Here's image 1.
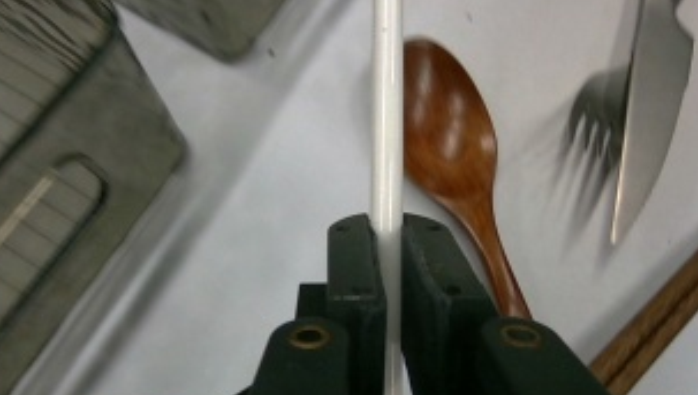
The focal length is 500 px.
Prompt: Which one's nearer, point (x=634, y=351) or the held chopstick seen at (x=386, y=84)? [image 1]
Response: the held chopstick seen at (x=386, y=84)

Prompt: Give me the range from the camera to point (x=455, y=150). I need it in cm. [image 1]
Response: around 19.1 cm

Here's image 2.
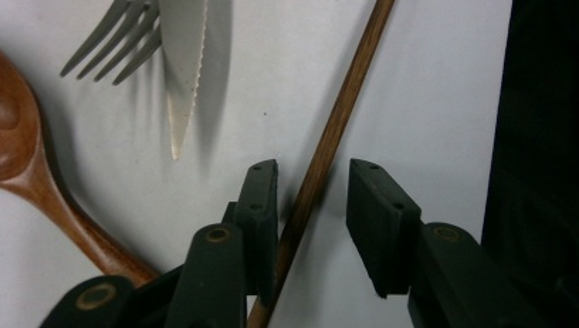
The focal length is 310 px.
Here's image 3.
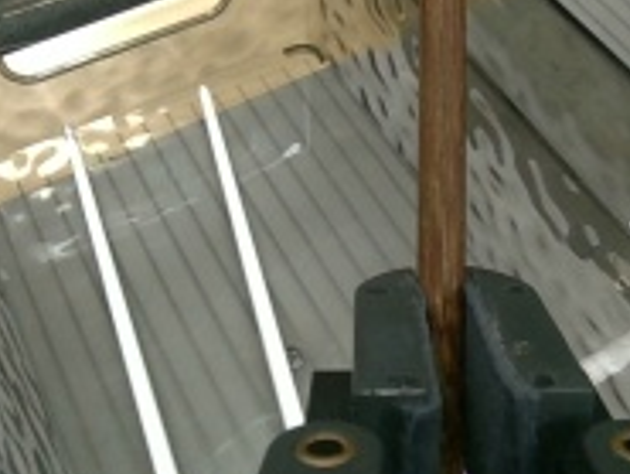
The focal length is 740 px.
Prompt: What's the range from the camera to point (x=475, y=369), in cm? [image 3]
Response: around 8.8 cm

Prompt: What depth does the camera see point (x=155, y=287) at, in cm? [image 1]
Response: around 18.1 cm

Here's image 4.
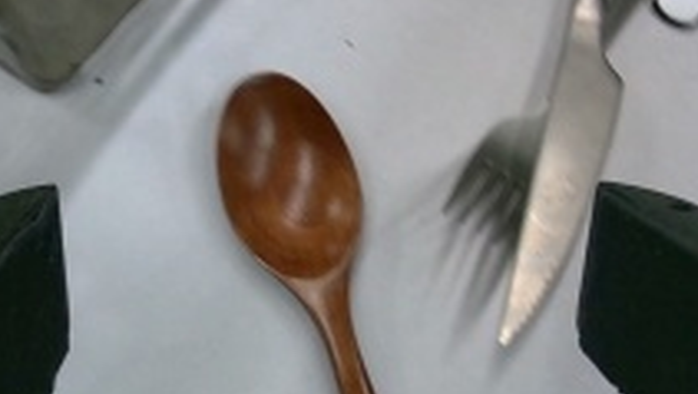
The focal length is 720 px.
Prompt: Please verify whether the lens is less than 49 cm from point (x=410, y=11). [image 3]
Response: yes

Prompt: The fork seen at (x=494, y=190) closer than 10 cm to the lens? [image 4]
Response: no

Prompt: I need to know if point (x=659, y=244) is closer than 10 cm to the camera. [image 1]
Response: no

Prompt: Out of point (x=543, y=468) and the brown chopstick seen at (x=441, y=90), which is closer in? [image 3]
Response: point (x=543, y=468)

